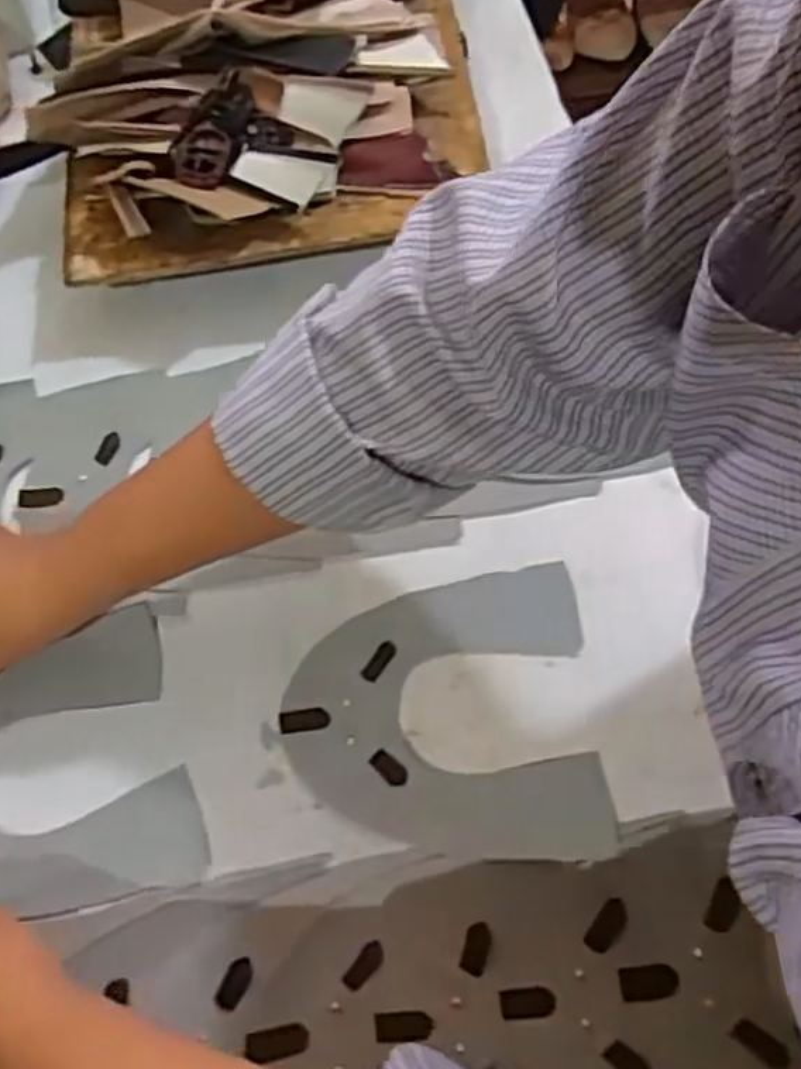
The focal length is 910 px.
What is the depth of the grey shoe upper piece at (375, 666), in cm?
47.1
